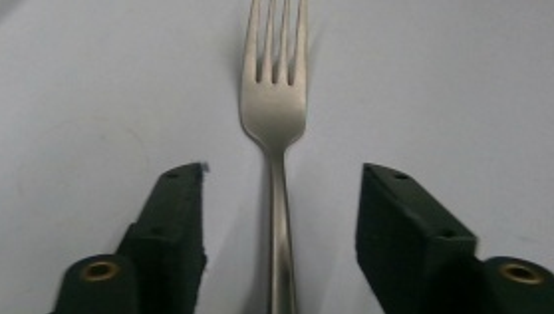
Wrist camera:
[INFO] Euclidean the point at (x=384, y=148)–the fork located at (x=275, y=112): 4.1 cm.
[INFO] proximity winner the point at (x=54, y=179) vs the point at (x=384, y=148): The point at (x=54, y=179).
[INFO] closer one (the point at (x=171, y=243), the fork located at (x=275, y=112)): The point at (x=171, y=243).
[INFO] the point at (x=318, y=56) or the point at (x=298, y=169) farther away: The point at (x=318, y=56).
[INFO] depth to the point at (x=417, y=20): 19.8 cm.
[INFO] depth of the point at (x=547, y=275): 6.8 cm.
